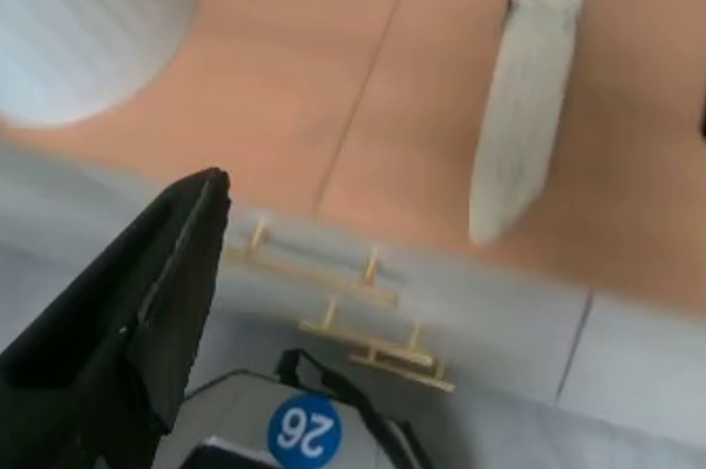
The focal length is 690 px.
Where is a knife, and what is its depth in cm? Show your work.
Location: (539, 57)
Endpoints: (501, 40), (573, 56)
Span in the image = sqrt((573 - 501)**2 + (56 - 40)**2) = 74 px
True span ~ 4.1 cm
Depth = focal length * true span / span in the image = 690 * 4.1 / 74 = 38.2 cm
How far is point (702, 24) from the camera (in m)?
0.387
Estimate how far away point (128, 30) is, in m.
0.387
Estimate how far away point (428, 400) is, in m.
1.077
